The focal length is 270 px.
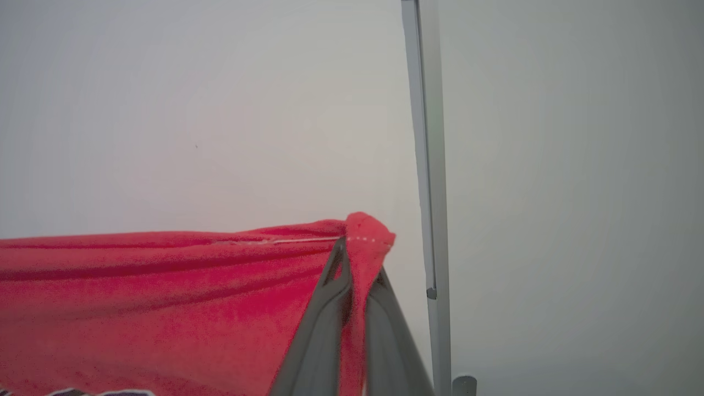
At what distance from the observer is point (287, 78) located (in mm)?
383

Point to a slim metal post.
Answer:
(429, 165)

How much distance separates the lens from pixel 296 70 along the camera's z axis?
0.383 m
